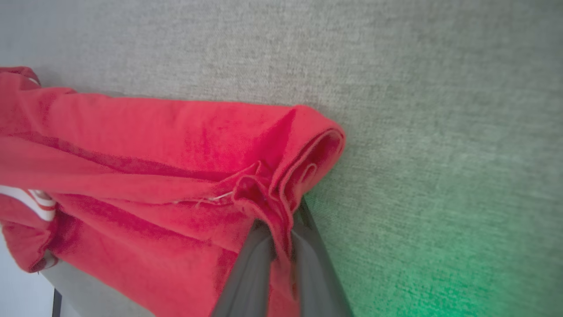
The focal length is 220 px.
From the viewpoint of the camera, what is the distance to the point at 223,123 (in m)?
0.093

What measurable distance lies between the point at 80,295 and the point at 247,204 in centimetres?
20.8

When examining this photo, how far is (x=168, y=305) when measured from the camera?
113 millimetres

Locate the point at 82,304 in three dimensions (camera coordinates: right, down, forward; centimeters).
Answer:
(-16.9, 12.3, 17.6)

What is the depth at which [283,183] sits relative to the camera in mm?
76

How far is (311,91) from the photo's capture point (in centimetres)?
8.7

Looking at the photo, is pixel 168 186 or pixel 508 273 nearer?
pixel 508 273

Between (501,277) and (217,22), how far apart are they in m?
0.150

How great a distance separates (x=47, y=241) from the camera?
0.147m

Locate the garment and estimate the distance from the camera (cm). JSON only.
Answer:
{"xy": [153, 145], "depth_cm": 10.8}

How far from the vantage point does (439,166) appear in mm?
72

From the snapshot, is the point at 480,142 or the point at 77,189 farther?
the point at 77,189

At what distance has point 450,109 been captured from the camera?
0.231 feet

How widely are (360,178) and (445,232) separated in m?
0.032

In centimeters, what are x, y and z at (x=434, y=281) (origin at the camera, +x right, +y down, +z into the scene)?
(5.3, 4.2, 7.2)

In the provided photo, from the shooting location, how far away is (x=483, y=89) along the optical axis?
0.067m

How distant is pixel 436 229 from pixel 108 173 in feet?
0.511
